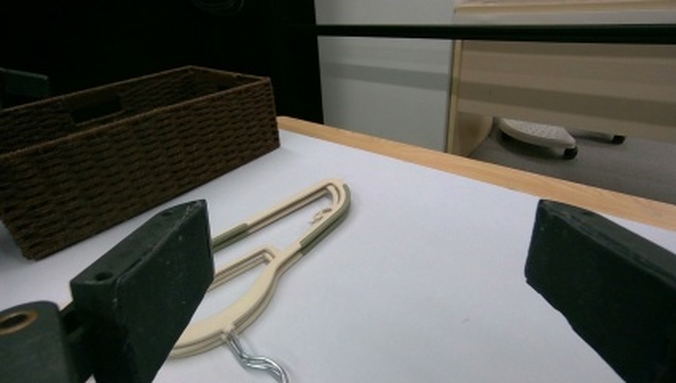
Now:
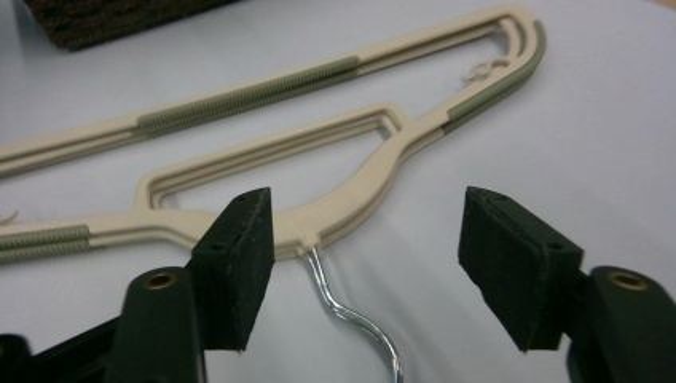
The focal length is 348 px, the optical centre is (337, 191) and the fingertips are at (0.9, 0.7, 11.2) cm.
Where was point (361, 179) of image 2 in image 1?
[255, 289]
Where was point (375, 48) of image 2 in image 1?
[256, 216]
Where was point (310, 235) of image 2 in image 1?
[227, 324]
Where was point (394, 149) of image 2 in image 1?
[272, 268]
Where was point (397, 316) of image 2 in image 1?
[292, 361]
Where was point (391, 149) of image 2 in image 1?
[270, 269]
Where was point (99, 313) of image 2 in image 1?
out of view
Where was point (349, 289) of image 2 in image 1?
[257, 353]
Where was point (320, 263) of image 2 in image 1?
[236, 341]
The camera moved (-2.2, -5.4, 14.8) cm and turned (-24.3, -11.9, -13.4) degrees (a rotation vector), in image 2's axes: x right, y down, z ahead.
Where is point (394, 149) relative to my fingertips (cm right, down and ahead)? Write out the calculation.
Same point in image 1: (272, 268)
Lens distortion: small
With the camera's turn undone = (272, 268) rotated by (24.3, 11.9, 13.4) degrees = (347, 110)
Shift in x = 347 - 394 = -47 px
Pixels from centre = 347 - 337 = 10 px
Depth = (focal length × move right - pixels from centre × move ahead) / shift = (348 × (-2.2) - 10 × 14.8) / (-47) = (-765.6 - 148) / (-47) = -913.6 / (-47) = 19.4 cm
Right of the camera = (x - centre x) × depth / focal length = (394 - 337) × 19.4 / 348 = 3.2 cm
Down from the camera = (y - centre y) × depth / focal length = (149 - 191) × 19.4 / 348 = -2.3 cm
From the fingertips = (right, down, depth) - fingertips = (3.2, -2.3, 19.4) - (0.9, 0.7, 11.2) = (2.3, -3.0, 8.2) cm
Would the fingertips close on that exact spot? no
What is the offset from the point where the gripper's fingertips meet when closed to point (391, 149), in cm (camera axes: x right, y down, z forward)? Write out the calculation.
Same point in image 1: (270, 269)
Lens distortion: small
With the camera's turn undone = (270, 269) rotated by (24.3, 11.9, 13.4) degrees = (345, 111)
Shift in x = 345 - 391 = -46 px
Pixels from centre = 345 - 337 = 8 px
Depth = (focal length × move right - pixels from centre × move ahead) / shift = (348 × (-2.2) - 8 × 14.8) / (-46) = (-765.6 - 118.4) / (-46) = -884 / (-46) = 19.2 cm
Right of the camera = (x - centre x) × depth / focal length = (391 - 337) × 19.2 / 348 = 3.0 cm
Down from the camera = (y - centre y) × depth / focal length = (149 - 191) × 19.2 / 348 = -2.3 cm
From the fingertips = (right, down, depth) - fingertips = (3.0, -2.3, 19.2) - (0.9, 0.7, 11.2) = (2.1, -3.0, 8.0) cm
Would the fingertips close on that exact spot? no
